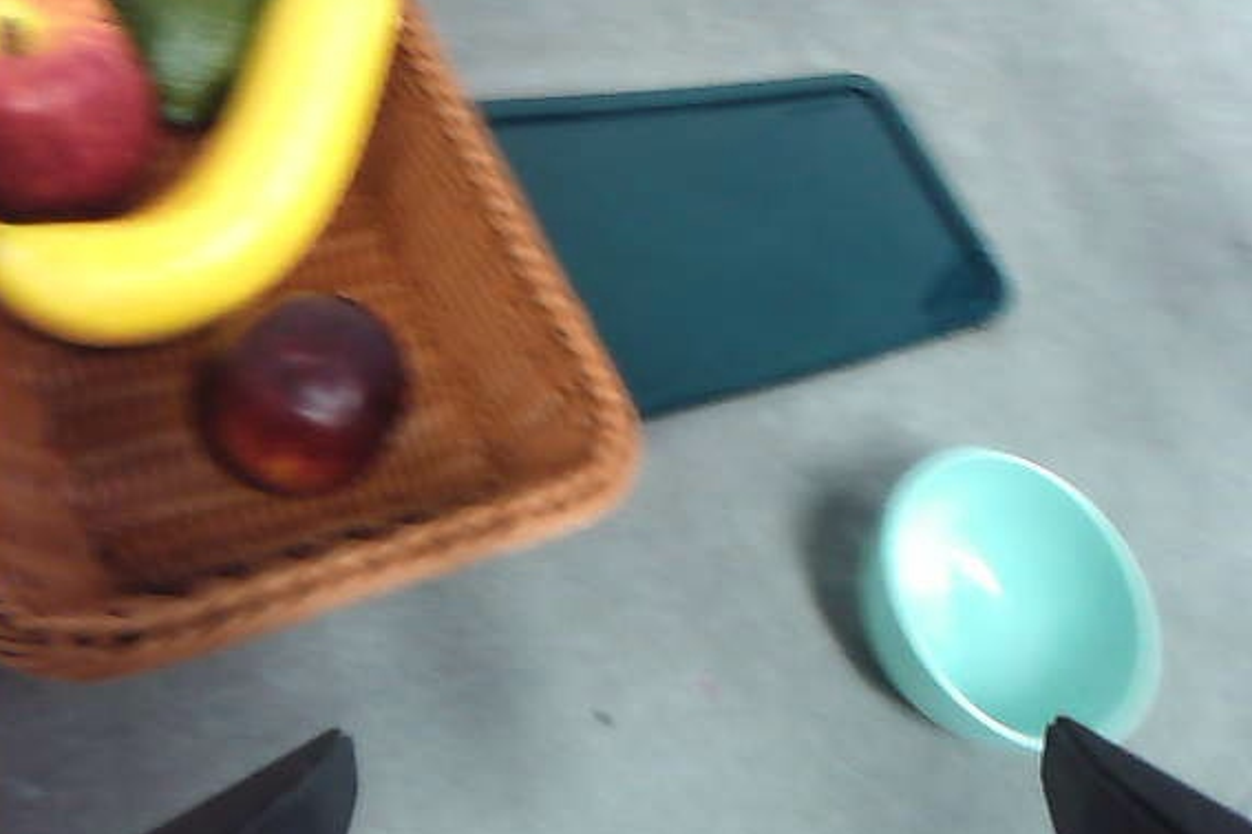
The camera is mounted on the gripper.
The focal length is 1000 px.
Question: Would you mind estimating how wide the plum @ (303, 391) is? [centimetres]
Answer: 6.5 cm

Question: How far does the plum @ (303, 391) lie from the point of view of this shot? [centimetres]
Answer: 29.4 cm

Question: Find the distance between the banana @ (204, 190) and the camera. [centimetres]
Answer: 32.6 cm

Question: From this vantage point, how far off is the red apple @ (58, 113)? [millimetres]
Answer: 297 mm

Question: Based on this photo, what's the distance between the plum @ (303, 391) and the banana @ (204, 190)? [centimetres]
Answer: 8.8 cm

